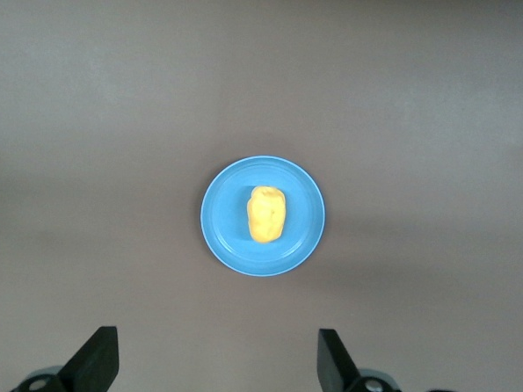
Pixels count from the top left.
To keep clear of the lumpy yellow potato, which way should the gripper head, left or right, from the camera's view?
Left.
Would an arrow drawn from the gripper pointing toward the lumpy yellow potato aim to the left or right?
Right.
